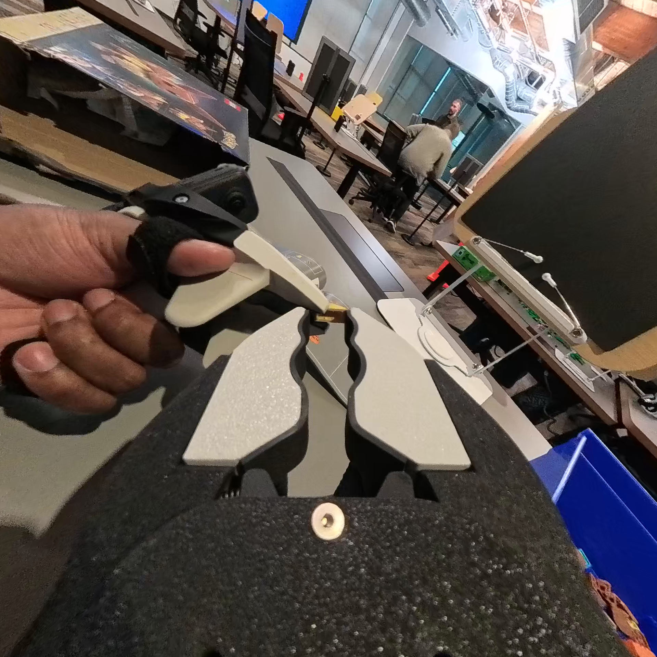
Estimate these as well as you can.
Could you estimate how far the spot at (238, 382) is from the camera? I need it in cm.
The range from the camera to the spot at (238, 382) is 8.4 cm.
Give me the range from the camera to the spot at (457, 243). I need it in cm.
The depth of the spot at (457, 243) is 409.1 cm.
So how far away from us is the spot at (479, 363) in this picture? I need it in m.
The camera sees the spot at (479, 363) at a depth of 0.538 m.
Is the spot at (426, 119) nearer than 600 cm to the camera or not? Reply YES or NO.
YES
